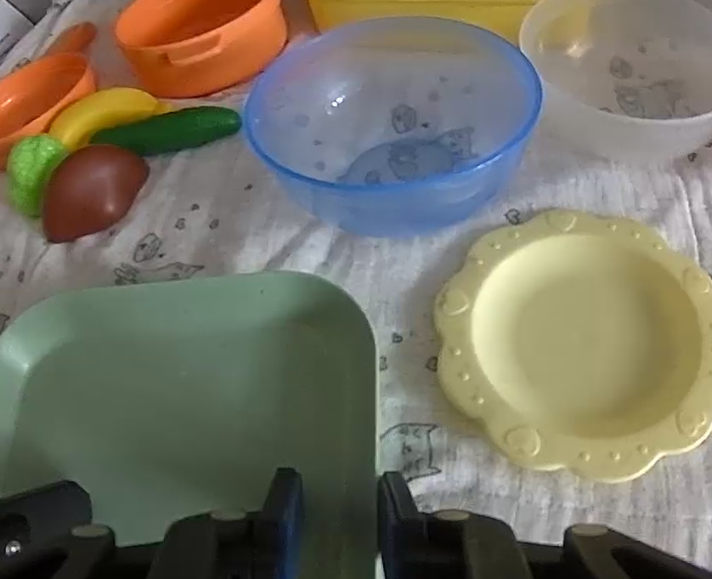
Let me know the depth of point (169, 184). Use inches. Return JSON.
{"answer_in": 10.6}

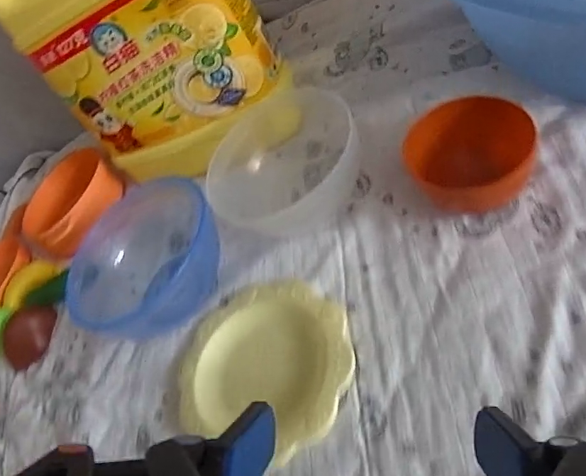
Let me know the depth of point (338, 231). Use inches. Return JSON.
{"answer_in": 11.2}

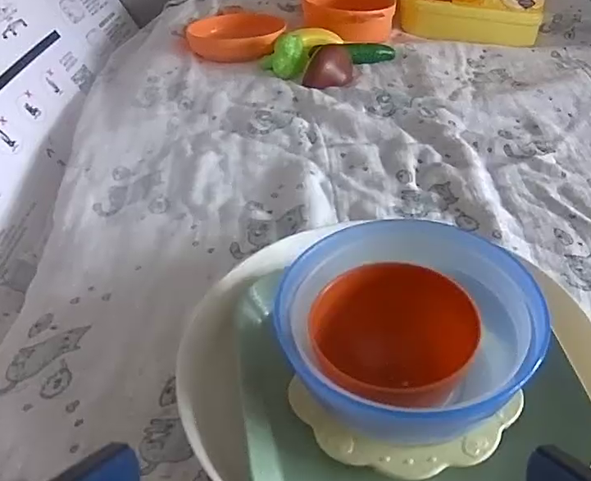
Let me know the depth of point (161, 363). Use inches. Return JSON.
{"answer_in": 10.9}

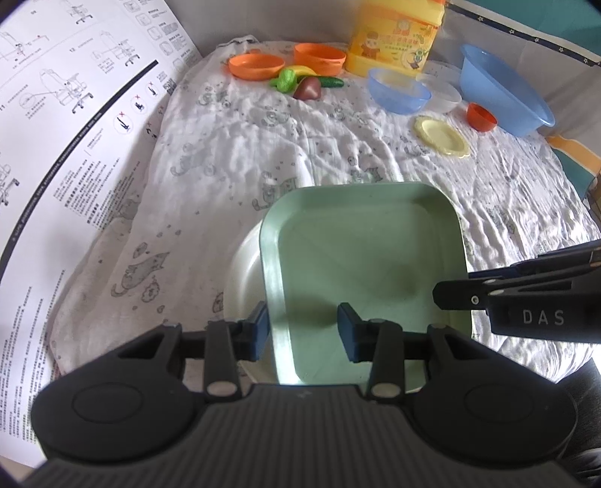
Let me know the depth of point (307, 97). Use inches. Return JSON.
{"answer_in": 14.2}

